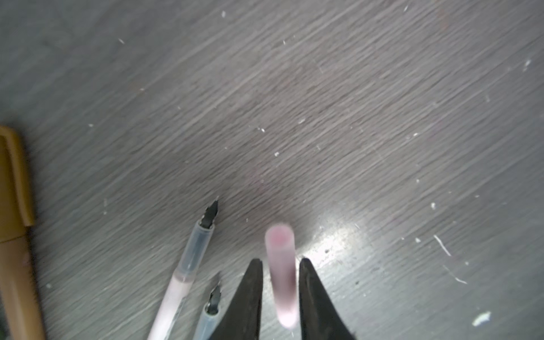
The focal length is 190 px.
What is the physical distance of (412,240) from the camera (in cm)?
11.5

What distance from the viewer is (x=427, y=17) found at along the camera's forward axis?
0.327ft

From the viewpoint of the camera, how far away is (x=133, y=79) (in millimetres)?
99

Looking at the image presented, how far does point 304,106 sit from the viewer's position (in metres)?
0.10

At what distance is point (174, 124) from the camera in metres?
0.10

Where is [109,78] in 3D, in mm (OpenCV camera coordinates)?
(-88, -41, 99)

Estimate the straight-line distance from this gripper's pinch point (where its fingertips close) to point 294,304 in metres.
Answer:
0.03

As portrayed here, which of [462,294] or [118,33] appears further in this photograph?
[462,294]

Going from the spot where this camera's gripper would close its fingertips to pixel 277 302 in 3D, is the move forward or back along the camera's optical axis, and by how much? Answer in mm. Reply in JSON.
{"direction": "forward", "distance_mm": 20}

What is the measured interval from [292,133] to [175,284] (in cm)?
10.2

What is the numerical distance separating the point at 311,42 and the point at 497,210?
5.64 inches

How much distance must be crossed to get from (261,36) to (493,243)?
0.18 meters

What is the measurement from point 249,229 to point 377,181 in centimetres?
7.8

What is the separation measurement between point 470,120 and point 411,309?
0.370 ft

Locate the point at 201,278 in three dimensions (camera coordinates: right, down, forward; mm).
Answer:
(-46, 65, 114)

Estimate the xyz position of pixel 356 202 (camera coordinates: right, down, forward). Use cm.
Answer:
(4.6, 2.2, 11.1)

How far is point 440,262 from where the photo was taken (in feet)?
0.38

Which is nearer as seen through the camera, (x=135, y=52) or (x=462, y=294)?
(x=135, y=52)

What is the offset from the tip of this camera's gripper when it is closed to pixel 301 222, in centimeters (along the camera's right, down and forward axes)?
(1.4, -1.8, 1.7)

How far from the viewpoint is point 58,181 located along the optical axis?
0.10 metres

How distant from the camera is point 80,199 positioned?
10.6cm

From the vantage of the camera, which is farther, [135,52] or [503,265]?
[503,265]

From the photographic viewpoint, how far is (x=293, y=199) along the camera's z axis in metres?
0.11

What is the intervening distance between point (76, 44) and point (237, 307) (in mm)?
140

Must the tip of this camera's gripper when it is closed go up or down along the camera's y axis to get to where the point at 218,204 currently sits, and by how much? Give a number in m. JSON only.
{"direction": "up", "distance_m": 0.028}
